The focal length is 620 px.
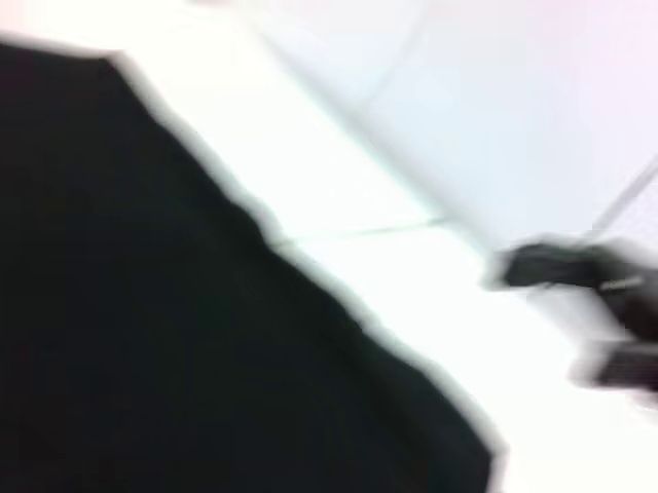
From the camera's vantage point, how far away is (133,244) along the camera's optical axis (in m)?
0.44

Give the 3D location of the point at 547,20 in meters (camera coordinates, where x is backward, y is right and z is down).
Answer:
(-0.826, 0.293, -0.301)

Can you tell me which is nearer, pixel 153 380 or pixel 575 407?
pixel 153 380

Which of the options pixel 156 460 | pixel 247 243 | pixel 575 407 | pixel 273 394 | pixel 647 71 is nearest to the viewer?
pixel 156 460

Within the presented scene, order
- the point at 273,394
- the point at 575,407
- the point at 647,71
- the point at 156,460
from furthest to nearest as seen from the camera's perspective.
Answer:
the point at 647,71, the point at 575,407, the point at 273,394, the point at 156,460

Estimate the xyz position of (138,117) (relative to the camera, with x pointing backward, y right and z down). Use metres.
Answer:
(-0.590, -0.172, -0.124)

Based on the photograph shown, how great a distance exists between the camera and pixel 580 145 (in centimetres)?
82.6

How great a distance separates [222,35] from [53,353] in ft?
2.42

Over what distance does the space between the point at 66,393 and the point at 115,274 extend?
10.6cm

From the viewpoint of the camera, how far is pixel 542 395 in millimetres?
610

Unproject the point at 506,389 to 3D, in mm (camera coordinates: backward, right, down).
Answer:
(-581, 169, 129)

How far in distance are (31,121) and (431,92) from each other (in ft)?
1.95

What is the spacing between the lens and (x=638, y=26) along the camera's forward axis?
77.1 centimetres

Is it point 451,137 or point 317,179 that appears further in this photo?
point 451,137

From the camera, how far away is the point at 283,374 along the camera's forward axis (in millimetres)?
418

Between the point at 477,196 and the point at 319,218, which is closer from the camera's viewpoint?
the point at 319,218

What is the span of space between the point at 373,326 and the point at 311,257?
0.286 ft

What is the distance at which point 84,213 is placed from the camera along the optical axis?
439 millimetres

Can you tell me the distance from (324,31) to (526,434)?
0.71 metres

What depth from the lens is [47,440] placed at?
0.29 m

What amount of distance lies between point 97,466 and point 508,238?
70.8cm

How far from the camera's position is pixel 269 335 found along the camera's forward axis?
0.44 meters

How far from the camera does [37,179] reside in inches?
17.30
